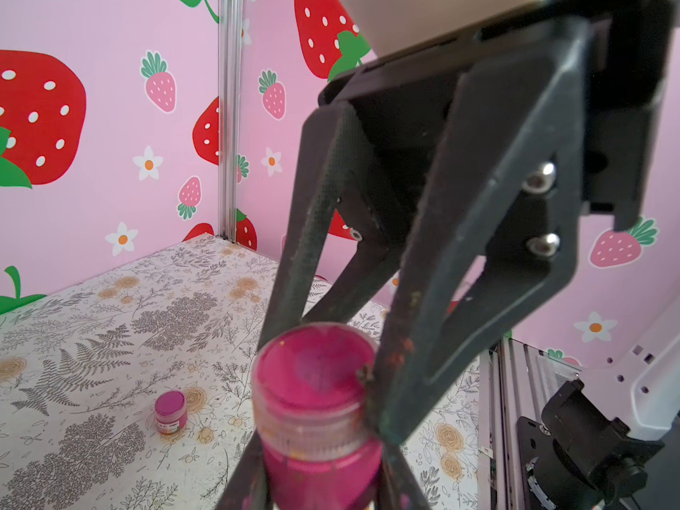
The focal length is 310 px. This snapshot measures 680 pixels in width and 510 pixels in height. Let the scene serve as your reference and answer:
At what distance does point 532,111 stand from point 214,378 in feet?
1.52

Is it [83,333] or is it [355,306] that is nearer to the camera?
[355,306]

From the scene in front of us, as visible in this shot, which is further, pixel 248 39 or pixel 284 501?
pixel 248 39

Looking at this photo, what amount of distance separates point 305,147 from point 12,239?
1.904ft

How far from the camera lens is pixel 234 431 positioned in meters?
0.37

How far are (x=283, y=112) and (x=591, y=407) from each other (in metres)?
0.67

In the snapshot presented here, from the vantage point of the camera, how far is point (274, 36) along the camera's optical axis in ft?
2.04

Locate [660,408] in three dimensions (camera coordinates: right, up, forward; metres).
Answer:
(0.288, -0.129, 0.281)

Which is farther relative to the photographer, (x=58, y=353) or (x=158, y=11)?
(x=158, y=11)

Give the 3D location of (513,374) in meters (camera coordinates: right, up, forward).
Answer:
(0.304, -0.197, 0.547)

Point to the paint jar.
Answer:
[324, 457]

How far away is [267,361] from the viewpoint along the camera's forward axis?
0.07 m

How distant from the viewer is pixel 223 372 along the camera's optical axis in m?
0.44

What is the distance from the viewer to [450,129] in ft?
0.23

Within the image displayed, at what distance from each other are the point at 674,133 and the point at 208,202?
858 mm

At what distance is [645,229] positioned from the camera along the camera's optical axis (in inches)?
19.40

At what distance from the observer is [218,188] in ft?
2.56

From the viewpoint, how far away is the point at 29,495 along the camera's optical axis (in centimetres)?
28.1
